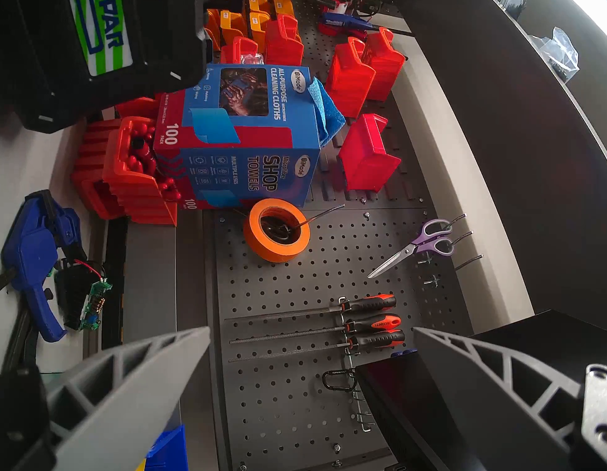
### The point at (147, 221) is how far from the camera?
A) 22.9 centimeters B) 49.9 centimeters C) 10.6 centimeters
B) 49.9 centimeters

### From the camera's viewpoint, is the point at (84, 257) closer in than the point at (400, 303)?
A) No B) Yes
B) Yes

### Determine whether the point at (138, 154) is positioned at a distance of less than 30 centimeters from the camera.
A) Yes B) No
B) No

